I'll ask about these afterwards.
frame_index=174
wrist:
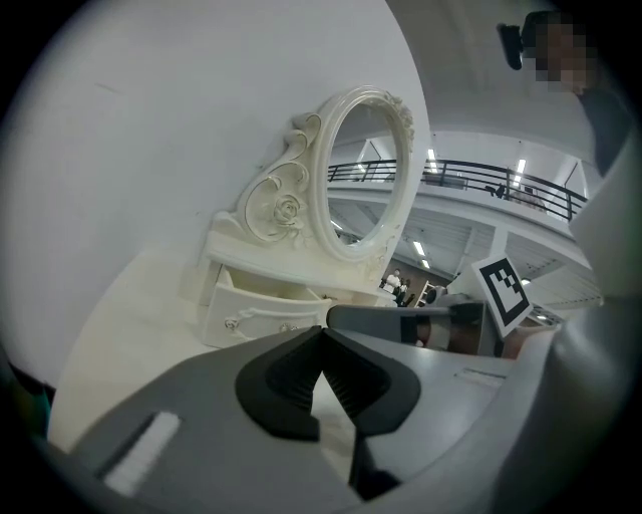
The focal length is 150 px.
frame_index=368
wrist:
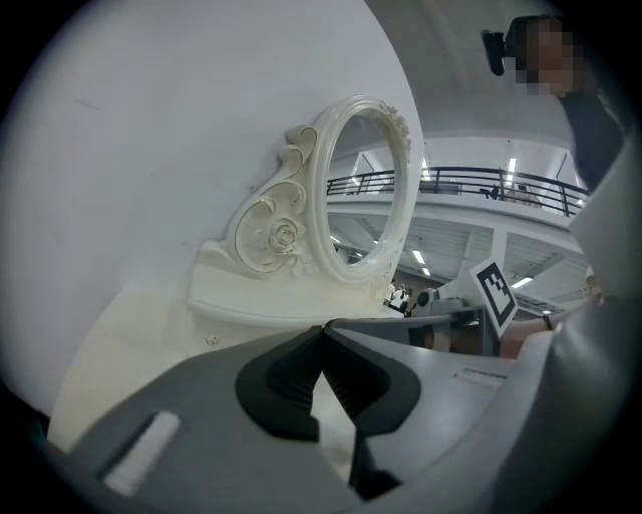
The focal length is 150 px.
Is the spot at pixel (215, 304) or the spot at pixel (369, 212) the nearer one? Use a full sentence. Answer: Between the spot at pixel (369, 212) and the spot at pixel (215, 304), the nearer to the camera turns out to be the spot at pixel (215, 304).
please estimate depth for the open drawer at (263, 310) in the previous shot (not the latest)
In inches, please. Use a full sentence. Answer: The camera sees the open drawer at (263, 310) in the previous shot (not the latest) at a depth of 5.9 inches.
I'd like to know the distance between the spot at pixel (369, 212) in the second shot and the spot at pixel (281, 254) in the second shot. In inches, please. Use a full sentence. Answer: The real-world distance between the spot at pixel (369, 212) in the second shot and the spot at pixel (281, 254) in the second shot is approximately 142.4 inches.
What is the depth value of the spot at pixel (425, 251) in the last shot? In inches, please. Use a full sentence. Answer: The range from the camera to the spot at pixel (425, 251) in the last shot is 163.6 inches.
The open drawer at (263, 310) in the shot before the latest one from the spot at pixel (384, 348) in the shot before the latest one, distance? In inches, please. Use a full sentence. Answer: The real-world distance between the open drawer at (263, 310) in the shot before the latest one and the spot at pixel (384, 348) in the shot before the latest one is approximately 4.9 inches.
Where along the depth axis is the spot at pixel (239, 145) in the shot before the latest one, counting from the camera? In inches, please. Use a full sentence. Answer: The spot at pixel (239, 145) in the shot before the latest one appears at a camera distance of 9.5 inches.
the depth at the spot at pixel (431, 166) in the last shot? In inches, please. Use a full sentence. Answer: Relative to the camera, the spot at pixel (431, 166) in the last shot sits at a depth of 127.1 inches.
